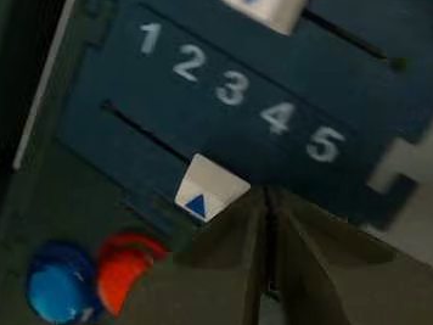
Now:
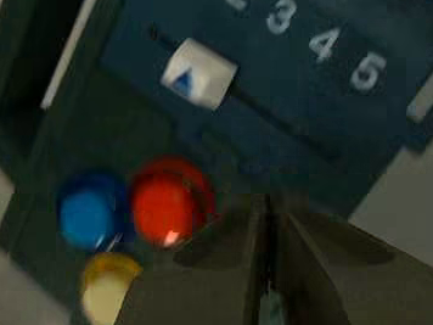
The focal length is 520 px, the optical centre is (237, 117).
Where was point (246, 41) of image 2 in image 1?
[198, 115]
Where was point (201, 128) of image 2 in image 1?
[161, 204]
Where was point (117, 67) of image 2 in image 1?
[74, 141]
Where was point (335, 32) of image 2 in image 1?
[287, 105]
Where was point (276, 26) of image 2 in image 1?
[227, 99]
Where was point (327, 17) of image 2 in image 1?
[278, 90]
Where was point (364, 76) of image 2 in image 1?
[321, 149]
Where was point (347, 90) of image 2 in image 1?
[306, 163]
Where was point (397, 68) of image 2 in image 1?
[354, 141]
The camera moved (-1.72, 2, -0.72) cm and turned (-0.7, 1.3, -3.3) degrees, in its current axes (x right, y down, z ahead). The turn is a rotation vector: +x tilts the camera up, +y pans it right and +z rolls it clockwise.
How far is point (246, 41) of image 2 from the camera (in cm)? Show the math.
In image 1: (198, 115)
Lens distortion: small
Without the rotation = (198, 115) rotated by (0.7, -1.3, 3.3) degrees = (186, 106)
Shift in y = 106 − 41 = 65 px
Pixels from centre = 106 − 117 = -11 px
Depth = (focal length × move down − pixels from centre × move ahead) ÷ shift = (520 × 2 − (-11) × (-0.72)) ÷ 65 = (1040 − 7.92) ÷ 65 = 1032.08 ÷ 65 = 15.9 cm
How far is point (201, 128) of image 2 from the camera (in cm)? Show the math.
In image 1: (161, 204)
Lens distortion: small
Without the rotation = (161, 204) rotated by (0.7, -1.3, 3.3) degrees = (144, 193)
Shift in y = 193 − 128 = 65 px
Pixels from centre = 193 − 117 = 76 px
Depth = (focal length × move down − pixels from centre × move ahead) ÷ shift = (520 × 2 − 76 × (-0.72)) ÷ 65 = (1040 − (-54.72)) ÷ 65 = 1094.72 ÷ 65 = 16.8 cm
